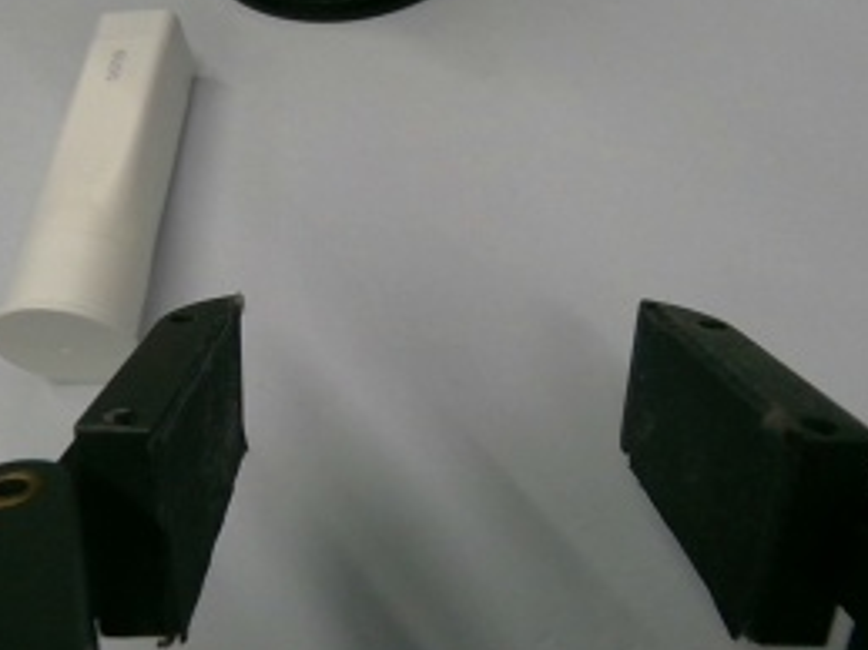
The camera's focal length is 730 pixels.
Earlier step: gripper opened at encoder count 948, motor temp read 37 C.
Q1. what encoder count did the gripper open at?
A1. It opened at encoder count 948.

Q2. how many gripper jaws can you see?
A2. Two gripper jaws are visible, one on each side.

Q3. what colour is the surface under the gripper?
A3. The surface is a light grey.

Q4. Please report the distance between the lens and the tube @ column 102, row 192.
A4. 141 mm.

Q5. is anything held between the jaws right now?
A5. No, the gap is empty.

Q6. Estimate the tube @ column 102, row 192's real width, not how big it looks in the image.
A6. 23 mm.

